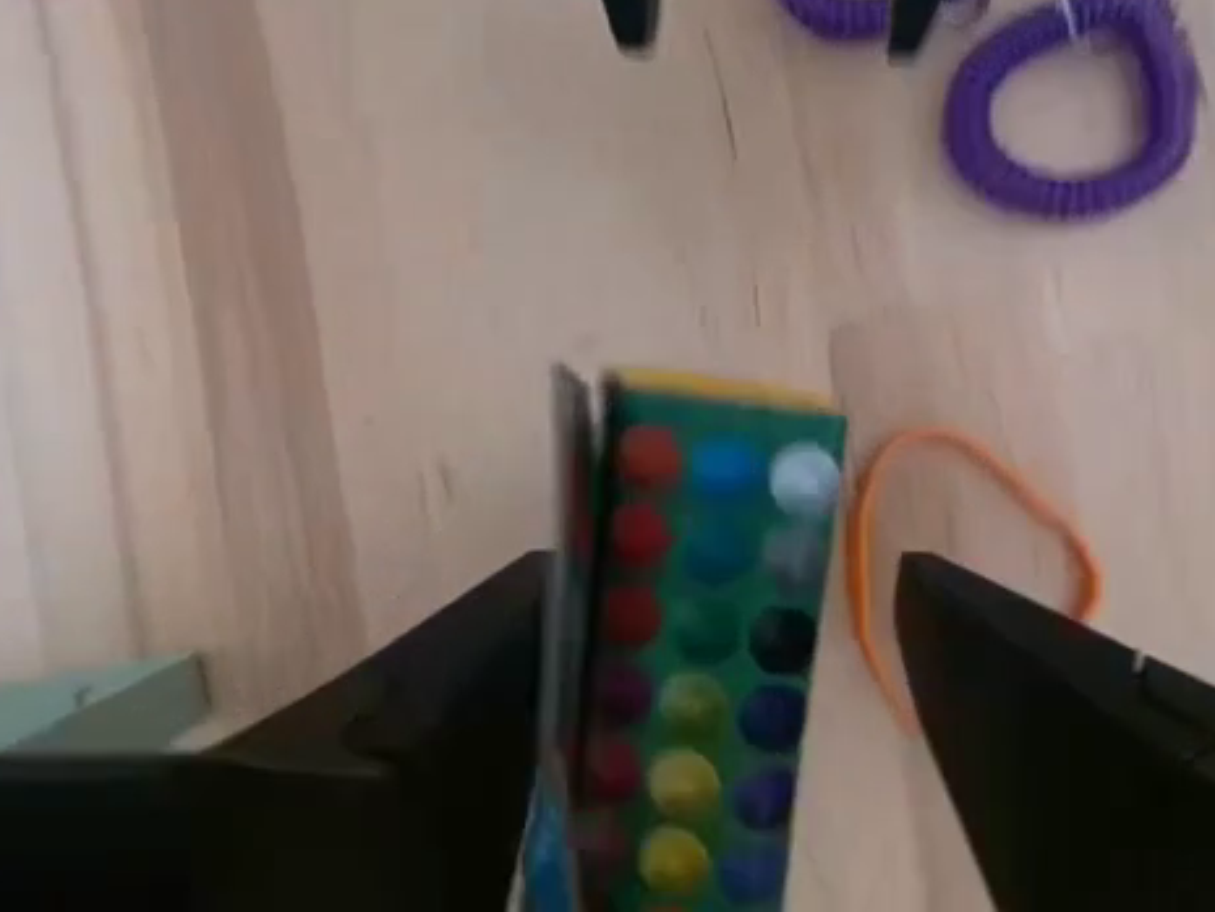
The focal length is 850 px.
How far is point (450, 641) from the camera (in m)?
0.08
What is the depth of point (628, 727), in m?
0.09
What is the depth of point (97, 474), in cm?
19.0
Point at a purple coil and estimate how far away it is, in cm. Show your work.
Position in the image: (1124, 9)
Opposite edges: (951, 163), (1192, 60)
Size in the image = √((1192 - 951)² + (163 - 60)²) = 262 px
Physical size ≈ 5.3 cm
Depth = focal length × physical size / size in the image = 850 × 5.3 / 262 = 17.2 cm
